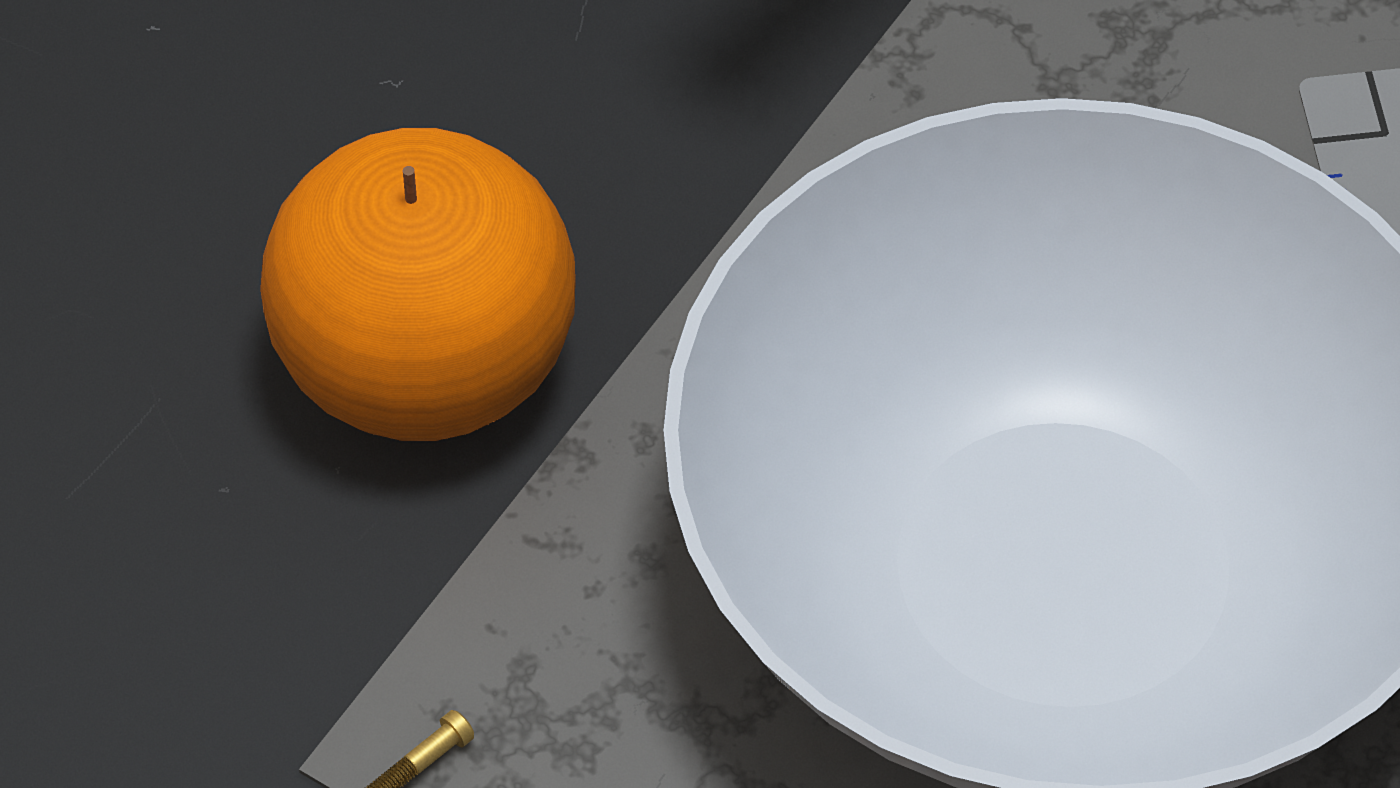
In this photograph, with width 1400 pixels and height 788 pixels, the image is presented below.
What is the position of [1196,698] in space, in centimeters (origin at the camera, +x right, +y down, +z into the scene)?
(10.5, 6.5, 92.3)

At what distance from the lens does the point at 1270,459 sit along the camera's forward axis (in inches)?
37.47

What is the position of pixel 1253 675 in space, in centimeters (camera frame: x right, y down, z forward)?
(11.7, 6.0, 92.4)

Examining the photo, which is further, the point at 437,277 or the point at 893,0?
the point at 893,0

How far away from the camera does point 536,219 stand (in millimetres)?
936

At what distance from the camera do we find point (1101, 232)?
0.961 m

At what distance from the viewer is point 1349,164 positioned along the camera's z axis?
1007 mm

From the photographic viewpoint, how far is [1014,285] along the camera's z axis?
96.5cm

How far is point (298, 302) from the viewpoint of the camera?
3.047 ft

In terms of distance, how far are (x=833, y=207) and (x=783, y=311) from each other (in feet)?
0.082

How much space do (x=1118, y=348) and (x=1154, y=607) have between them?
0.063m

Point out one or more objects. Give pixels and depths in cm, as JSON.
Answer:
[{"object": "bowl", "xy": [1055, 448], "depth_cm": 96.0}]

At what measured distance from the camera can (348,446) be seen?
0.967 metres

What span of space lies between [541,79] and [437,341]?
12.2 centimetres

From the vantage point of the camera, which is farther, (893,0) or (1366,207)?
(893,0)

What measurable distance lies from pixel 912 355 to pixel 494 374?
3.78 inches

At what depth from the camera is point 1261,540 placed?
3.101 feet
